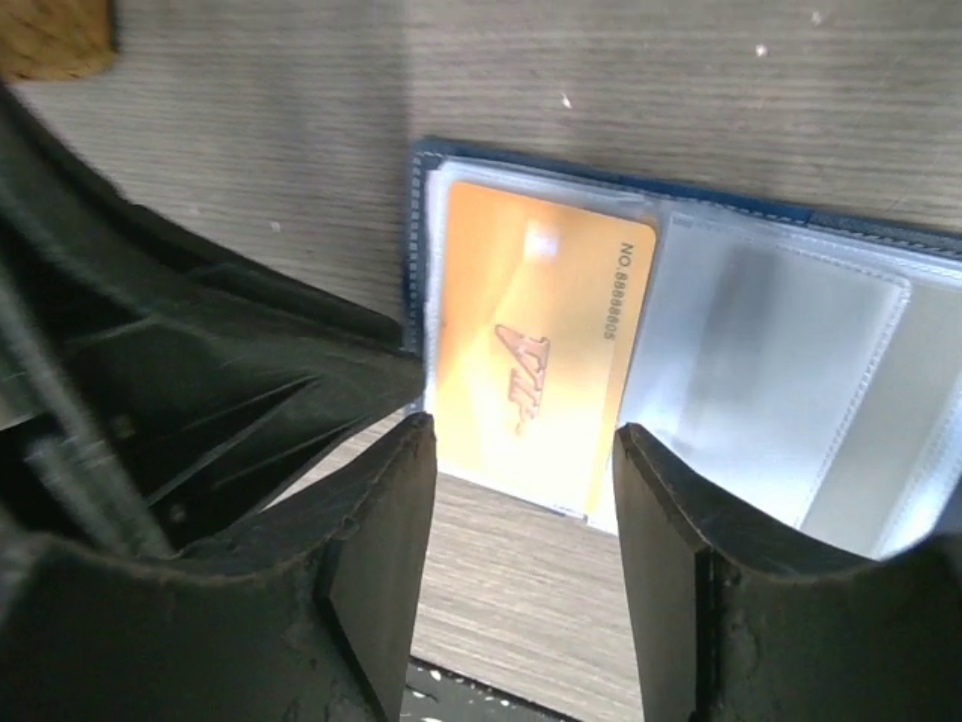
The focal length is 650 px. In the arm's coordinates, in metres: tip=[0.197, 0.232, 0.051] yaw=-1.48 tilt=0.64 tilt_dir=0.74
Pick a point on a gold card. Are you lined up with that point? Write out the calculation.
Gold card: pixel (547, 262)
Spot straight below the gripper: (571, 386)
Error right in the picture ≈ -0.008 m
Error up in the picture ≈ 0.033 m
Picture right, in the arm's axes = (cos(yaw), sin(yaw)) = (cos(-1.48), sin(-1.48)) = (0.091, -0.996)
Picture up, in the arm's axes = (-sin(yaw), cos(yaw)) = (0.996, 0.091)
Move = error right × picture right + error up × picture up = -0.008 × (0.091, -0.996) + 0.033 × (0.996, 0.091) = (0.032, 0.011) m
Goal = tip + move = (0.197, 0.232) + (0.032, 0.011) = (0.229, 0.243) m
Distance to move = √(0.032² + 0.011²) = 0.034 m
Lined up (within 0.02 m)? 0.034 ≥ 0.02, so no
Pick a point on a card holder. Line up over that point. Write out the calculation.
Card holder: pixel (857, 345)
Spot straight below the gripper: (571, 386)
Error right in the picture ≈ 0.067 m
Error up in the picture ≈ 0.021 m
Picture right, in the arm's axes = (cos(yaw), sin(yaw)) = (cos(-1.48), sin(-1.48)) = (0.091, -0.996)
Picture up, in the arm's axes = (-sin(yaw), cos(yaw)) = (0.996, 0.091)
Move = error right × picture right + error up × picture up = 0.067 × (0.091, -0.996) + 0.021 × (0.996, 0.091) = (0.027, -0.065) m
Goal = tip + move = (0.197, 0.232) + (0.027, -0.065) = (0.224, 0.167) m
Distance to move = √(0.027² + (-0.065)²) = 0.070 m
Already lined up (within 0.02 m)? 0.070 ≥ 0.02, so no
